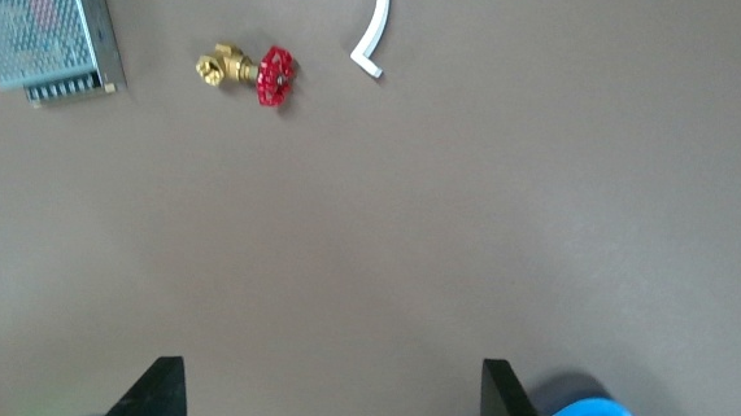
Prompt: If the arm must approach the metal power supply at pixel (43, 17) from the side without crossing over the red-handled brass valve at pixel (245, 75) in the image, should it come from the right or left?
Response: left

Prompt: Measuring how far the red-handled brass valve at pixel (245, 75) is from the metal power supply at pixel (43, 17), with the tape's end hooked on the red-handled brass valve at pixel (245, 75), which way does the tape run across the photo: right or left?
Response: left

